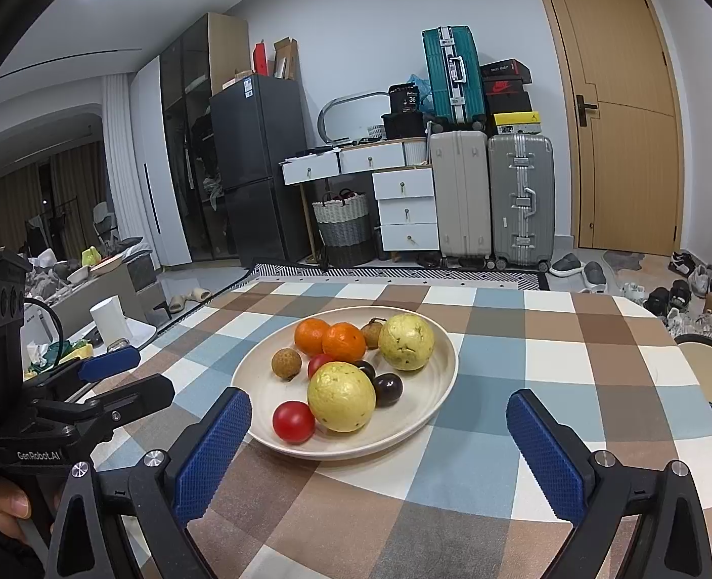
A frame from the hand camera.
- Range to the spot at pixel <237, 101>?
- 184.1 centimetres
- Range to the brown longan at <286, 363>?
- 28.5 centimetres
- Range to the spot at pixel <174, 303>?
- 189.6 centimetres
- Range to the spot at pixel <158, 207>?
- 283.7 centimetres
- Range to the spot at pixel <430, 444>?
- 19.7 centimetres
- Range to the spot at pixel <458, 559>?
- 11.3 centimetres
